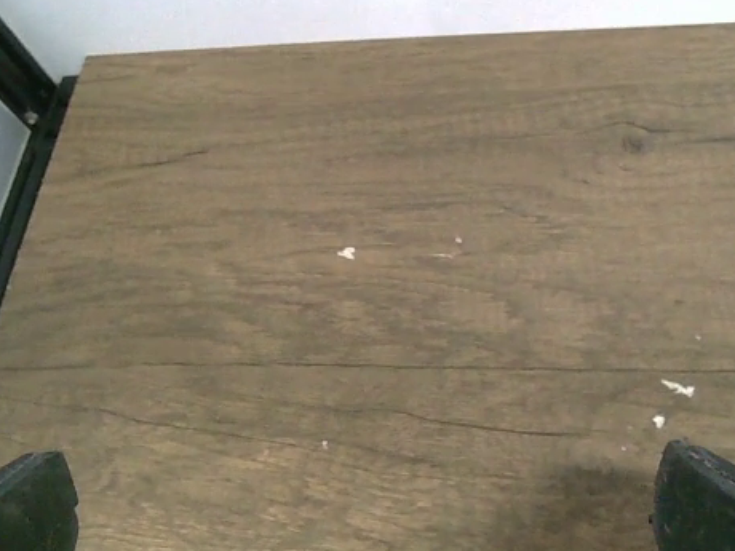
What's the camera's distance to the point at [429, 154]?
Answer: 15.0 inches
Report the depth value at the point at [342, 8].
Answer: 16.0 inches
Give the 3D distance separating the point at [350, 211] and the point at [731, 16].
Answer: 10.7 inches
